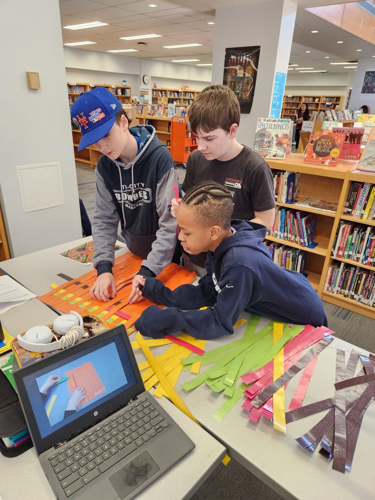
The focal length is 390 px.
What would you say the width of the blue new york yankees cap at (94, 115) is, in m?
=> 0.15 meters.
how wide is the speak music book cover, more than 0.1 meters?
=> Yes.
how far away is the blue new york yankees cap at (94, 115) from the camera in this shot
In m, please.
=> 1.24 meters.
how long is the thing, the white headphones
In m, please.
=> 0.17 meters.
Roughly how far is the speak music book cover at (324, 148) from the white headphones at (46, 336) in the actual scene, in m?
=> 2.13 meters.
